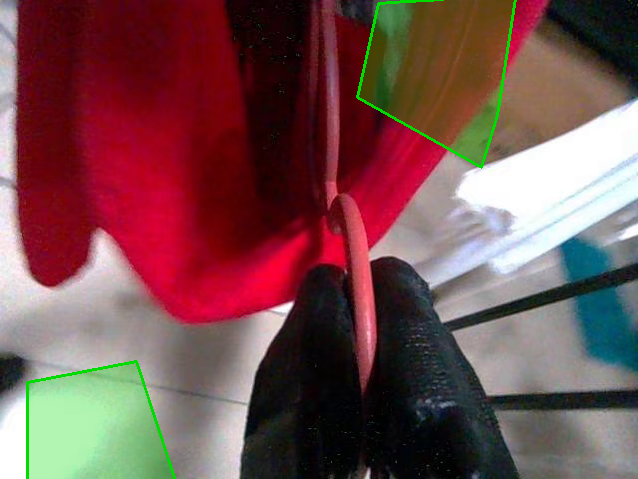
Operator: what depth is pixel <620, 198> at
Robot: around 20.1 in
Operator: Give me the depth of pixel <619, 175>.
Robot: around 19.1 in
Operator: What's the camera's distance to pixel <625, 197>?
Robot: around 20.0 in
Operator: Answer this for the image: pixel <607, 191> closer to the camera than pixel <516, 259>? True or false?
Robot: true
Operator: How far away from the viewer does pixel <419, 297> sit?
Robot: around 2.8 in
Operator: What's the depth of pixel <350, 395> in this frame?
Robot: around 2.4 in
